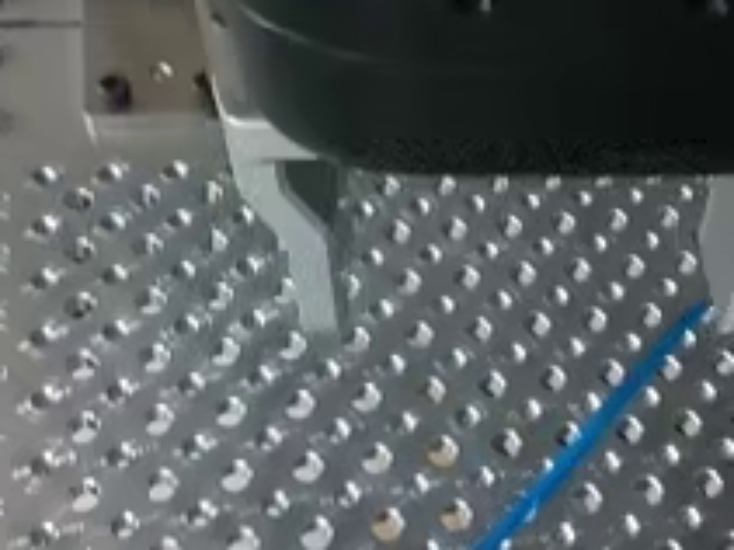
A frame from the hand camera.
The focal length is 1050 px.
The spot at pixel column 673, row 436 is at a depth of 32.5cm.
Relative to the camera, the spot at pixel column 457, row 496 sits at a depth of 30.6cm.
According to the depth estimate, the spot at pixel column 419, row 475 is 30.8cm from the camera.
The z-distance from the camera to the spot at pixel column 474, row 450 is 31.4cm.
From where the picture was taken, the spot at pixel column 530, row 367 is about 33.2cm away.
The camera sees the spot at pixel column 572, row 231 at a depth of 36.5cm.
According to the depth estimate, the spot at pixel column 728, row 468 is 32.0cm from the camera.
